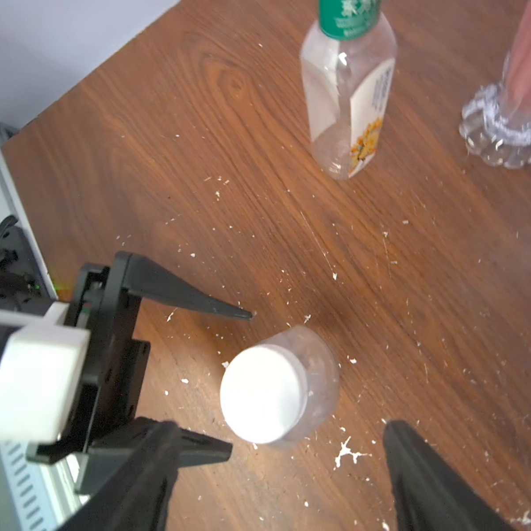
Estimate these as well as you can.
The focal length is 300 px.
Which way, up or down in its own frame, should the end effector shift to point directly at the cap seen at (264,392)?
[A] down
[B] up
A
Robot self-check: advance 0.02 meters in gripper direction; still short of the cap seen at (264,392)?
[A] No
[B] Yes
B
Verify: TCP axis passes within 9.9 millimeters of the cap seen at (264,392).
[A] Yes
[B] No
B
